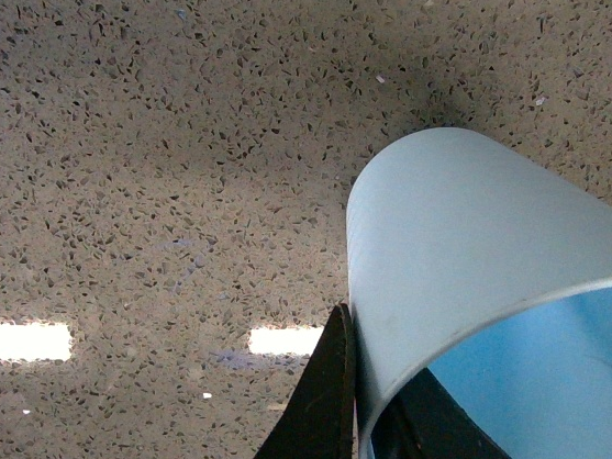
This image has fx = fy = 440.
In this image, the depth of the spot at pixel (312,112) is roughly 5.9 inches.
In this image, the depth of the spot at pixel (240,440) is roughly 7.1 inches.
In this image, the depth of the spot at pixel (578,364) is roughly 4.5 inches.
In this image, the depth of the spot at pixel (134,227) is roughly 6.1 inches.
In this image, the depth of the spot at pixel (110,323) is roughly 6.4 inches.
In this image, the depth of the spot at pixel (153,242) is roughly 6.2 inches.
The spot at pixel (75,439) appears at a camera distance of 6.8 inches.
